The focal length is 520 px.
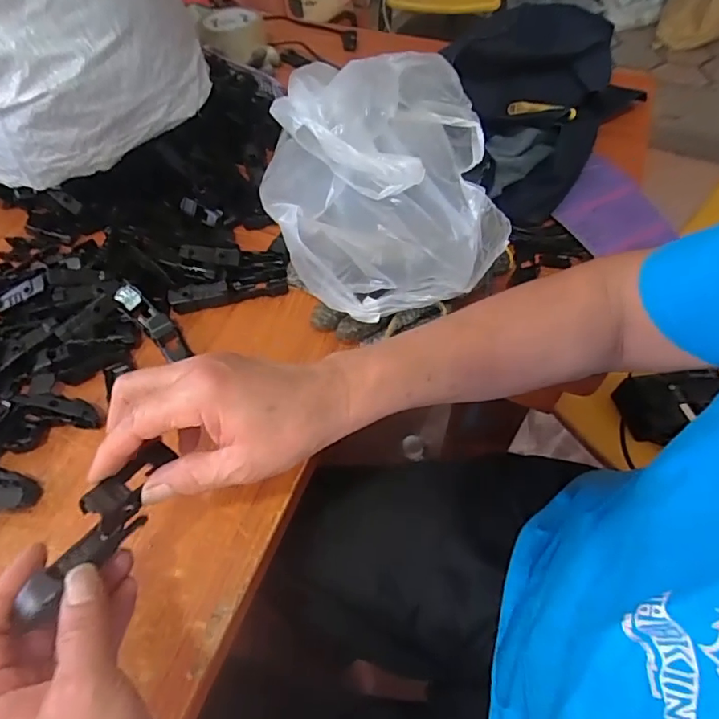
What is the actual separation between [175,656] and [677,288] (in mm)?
379

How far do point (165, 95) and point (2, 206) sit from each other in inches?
9.85

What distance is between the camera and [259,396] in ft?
0.914

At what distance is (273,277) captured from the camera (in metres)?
0.487

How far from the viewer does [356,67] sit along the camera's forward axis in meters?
0.380

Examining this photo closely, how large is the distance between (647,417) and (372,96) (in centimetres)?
57.5

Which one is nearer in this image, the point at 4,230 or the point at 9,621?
the point at 9,621

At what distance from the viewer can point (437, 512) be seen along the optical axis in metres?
0.455

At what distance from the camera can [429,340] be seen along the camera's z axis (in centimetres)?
33.2

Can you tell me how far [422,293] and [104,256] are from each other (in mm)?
314

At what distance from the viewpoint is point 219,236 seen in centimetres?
50.6

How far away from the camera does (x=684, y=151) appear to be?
60.81 inches

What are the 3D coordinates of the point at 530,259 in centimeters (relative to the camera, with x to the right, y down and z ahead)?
(16.7, -10.0, 49.8)

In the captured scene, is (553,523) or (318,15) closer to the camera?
(553,523)

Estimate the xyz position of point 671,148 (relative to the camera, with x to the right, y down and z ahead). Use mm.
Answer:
(957, -654, 1533)

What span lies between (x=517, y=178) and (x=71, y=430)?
0.485 meters

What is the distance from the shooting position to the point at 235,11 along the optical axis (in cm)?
69.9

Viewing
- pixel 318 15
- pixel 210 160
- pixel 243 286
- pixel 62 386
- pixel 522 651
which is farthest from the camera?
pixel 318 15

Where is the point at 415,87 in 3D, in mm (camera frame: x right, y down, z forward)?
(50, -241, 432)

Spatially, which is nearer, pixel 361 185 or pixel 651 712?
pixel 651 712

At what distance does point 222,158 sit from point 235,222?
8.2cm

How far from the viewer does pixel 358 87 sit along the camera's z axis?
38.2 centimetres

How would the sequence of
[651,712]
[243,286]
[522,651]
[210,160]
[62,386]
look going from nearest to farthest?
1. [651,712]
2. [522,651]
3. [62,386]
4. [243,286]
5. [210,160]
